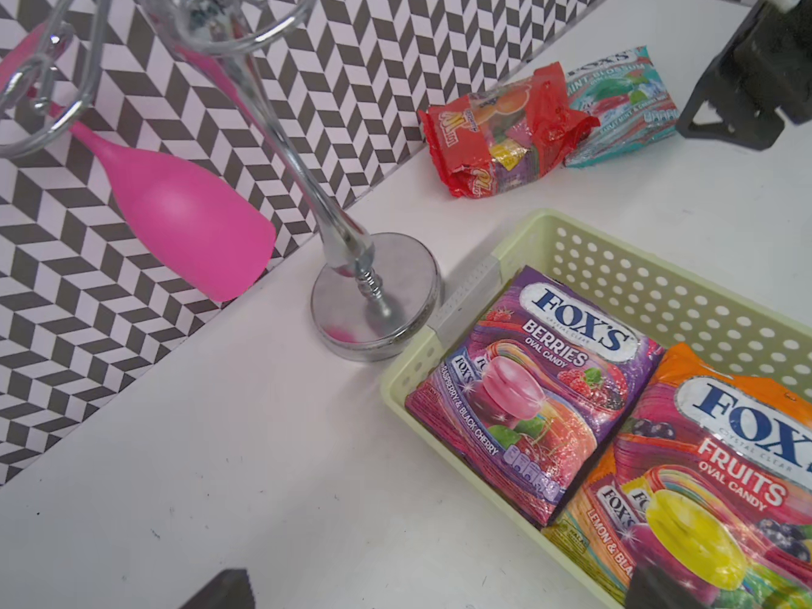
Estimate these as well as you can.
How far would my fingertips travel in a straight line to get to the pale-green basket near [540, 227]?

roughly 12.5 inches

